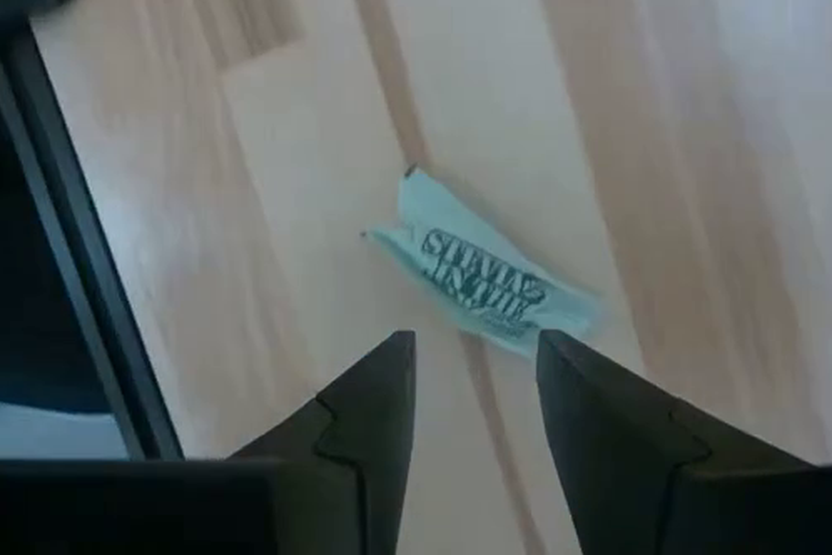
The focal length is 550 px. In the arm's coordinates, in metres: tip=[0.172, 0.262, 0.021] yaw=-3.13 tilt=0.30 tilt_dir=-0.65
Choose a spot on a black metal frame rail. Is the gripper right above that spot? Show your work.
Black metal frame rail: pixel (74, 271)
Spot straight below the gripper: (499, 307)
Offset right in the image ≈ -0.133 m
Offset up in the image ≈ 0.004 m
Image right, in the arm's axes = (cos(yaw), sin(yaw)) = (cos(-3.13), sin(-3.13)) = (-1.000, -0.012)
Image up, in the arm's axes = (-sin(yaw), cos(yaw)) = (0.012, -1.000)
Move = offset right · image right + offset up · image up = -0.133 · (-1.000, -0.012) + 0.004 · (0.012, -1.000) = (0.133, -0.002) m
New position = tip + move = (0.172, 0.262) + (0.133, -0.002) = (0.305, 0.260) m
Distance to move = √(0.133² + (-0.002)²) = 0.133 m
Lined up (within 0.02 m)? 0.133 ≥ 0.02, so no
